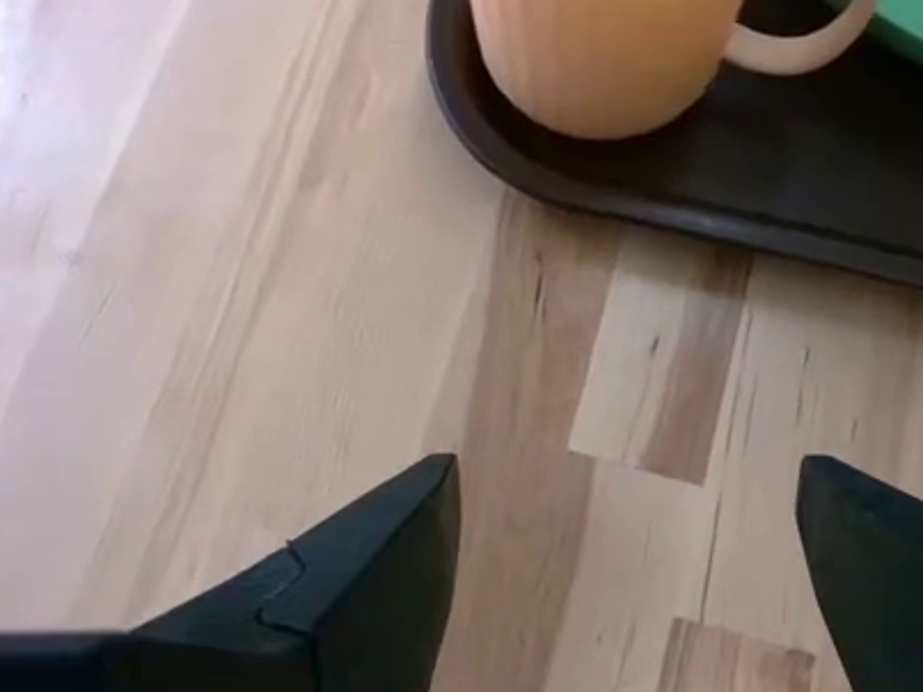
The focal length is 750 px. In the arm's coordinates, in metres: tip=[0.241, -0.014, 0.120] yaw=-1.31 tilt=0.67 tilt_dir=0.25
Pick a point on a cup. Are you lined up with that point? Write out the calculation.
Cup: at (610, 30)
Spot straight below the gripper: (605, 555)
Error right in the picture ~ 0.000 m
Error up in the picture ~ 0.125 m
Picture right, in the arm's axes = (cos(yaw), sin(yaw)) = (cos(-1.31), sin(-1.31)) = (0.258, -0.966)
Picture up, in the arm's axes = (-sin(yaw), cos(yaw)) = (0.966, 0.258)
Move = error right * picture right + error up * picture up = 0.000 * (0.258, -0.966) + 0.125 * (0.966, 0.258) = (0.121, 0.032) m
Target = tip + move = (0.241, -0.014) + (0.121, 0.032) = (0.362, 0.018) m
Length of the move = sqrt(0.121**2 + 0.032**2) = 0.125 m
Lined up (within 0.02 m)? 0.125 >= 0.02, so no
